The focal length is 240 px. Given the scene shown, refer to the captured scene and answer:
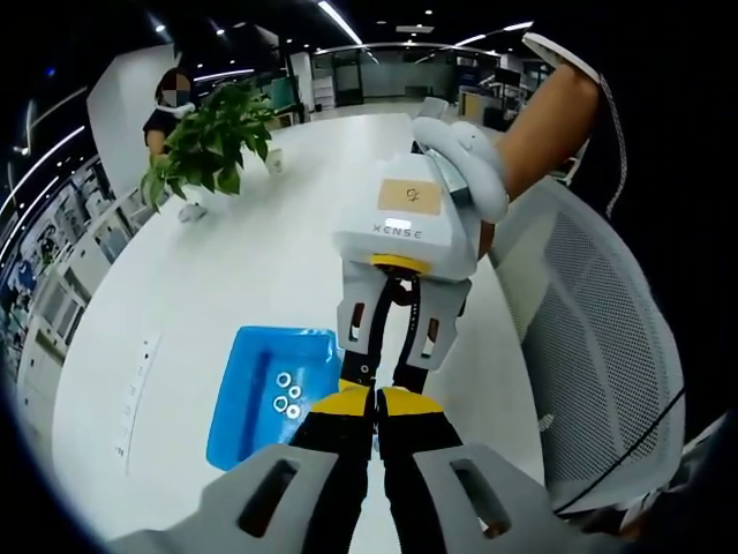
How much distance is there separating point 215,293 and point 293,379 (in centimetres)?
23.2

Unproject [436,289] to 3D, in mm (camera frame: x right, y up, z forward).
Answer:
(39, -7, 146)

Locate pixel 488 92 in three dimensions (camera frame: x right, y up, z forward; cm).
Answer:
(238.1, 382.5, 351.7)

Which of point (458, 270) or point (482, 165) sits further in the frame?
point (458, 270)

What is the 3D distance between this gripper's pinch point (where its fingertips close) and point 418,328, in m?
0.050

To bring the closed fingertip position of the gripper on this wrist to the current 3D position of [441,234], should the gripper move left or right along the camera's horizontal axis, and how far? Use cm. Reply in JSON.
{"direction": "right", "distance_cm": 2.1}

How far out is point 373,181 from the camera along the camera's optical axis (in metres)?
0.095

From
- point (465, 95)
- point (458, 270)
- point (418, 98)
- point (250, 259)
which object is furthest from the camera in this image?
point (418, 98)

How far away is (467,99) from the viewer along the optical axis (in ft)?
11.753

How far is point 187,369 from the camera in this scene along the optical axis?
0.262 m

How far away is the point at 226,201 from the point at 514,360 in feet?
2.621

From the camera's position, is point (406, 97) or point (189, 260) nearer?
point (189, 260)

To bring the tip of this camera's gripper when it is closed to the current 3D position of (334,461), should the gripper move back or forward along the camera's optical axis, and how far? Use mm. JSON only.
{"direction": "back", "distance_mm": 64}

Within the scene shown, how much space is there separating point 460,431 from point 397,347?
0.405 feet

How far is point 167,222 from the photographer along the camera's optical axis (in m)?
0.623

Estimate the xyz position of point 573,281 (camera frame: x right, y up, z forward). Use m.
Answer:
(0.266, -0.004, 0.242)

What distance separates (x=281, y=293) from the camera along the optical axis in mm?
352

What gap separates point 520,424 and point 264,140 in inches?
29.49

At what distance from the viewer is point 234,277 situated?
38.5cm

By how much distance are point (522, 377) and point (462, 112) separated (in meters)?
5.175

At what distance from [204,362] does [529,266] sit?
1.669ft

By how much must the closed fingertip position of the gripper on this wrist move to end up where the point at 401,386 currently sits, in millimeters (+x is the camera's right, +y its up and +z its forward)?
(15, -13, 33)

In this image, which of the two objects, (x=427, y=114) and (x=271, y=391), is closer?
(x=271, y=391)

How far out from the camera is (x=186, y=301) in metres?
0.354

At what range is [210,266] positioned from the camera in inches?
16.37

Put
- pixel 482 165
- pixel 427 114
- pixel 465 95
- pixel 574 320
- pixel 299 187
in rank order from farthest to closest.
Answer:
pixel 465 95
pixel 427 114
pixel 299 187
pixel 574 320
pixel 482 165

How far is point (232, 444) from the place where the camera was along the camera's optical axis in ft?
0.596
